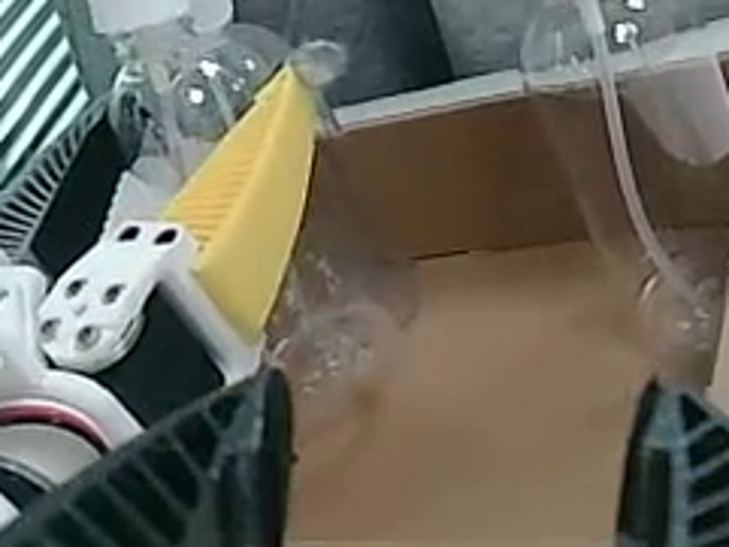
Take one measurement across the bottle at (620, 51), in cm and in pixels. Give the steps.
Actual size ≈ 4.0 cm
Opposite edges: (527, 92), (683, 24)
Size in pixels = sqrt((683 - 527)^2 + (92 - 24)^2) = 170 px
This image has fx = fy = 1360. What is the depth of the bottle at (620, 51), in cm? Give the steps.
Distance from the camera = focal length * actual size / size in pixels = 1360 * 4.0 / 170 = 32.0 cm
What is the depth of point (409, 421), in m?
0.377
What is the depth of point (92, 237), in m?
0.336
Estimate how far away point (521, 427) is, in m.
0.359
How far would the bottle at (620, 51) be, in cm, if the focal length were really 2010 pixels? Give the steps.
Distance from the camera = focal length * actual size / size in pixels = 2010 * 4.0 / 170 = 47.3 cm
